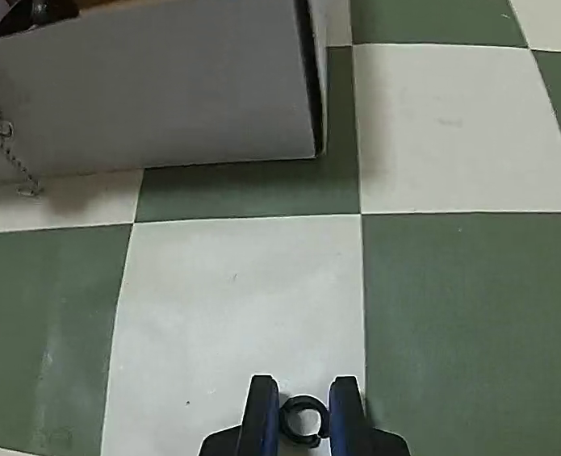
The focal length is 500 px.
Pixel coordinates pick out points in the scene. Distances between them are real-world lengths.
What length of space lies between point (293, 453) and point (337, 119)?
11.3 centimetres

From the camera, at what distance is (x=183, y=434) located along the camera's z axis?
12.9cm

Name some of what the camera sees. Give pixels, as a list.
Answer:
- small black ring (303, 416)

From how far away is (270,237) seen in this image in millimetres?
156

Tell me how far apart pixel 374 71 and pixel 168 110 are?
83mm

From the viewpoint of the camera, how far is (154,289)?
0.502 feet

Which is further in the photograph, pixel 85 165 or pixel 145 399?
pixel 85 165

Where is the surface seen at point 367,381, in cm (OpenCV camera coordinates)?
(2.4, 4.2, 13.0)

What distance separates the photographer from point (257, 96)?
14.2 centimetres

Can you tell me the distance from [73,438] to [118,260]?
6.0 centimetres

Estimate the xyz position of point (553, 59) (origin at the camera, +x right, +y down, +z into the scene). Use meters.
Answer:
(0.113, -0.073, 0.179)

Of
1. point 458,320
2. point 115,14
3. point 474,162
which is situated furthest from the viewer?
point 474,162

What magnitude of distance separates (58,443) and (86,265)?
0.197 feet

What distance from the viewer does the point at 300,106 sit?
0.15 metres

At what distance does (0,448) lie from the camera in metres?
0.13

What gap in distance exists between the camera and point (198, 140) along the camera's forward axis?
161 mm

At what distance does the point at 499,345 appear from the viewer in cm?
12.9
